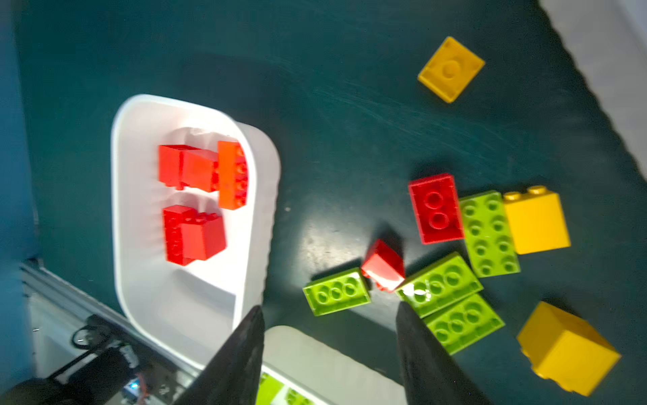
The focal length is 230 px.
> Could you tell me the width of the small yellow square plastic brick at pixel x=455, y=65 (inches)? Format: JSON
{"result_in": 1.3}
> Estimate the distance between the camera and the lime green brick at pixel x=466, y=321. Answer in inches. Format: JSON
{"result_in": 7.8}
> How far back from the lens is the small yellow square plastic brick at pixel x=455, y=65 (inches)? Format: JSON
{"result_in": 6.6}
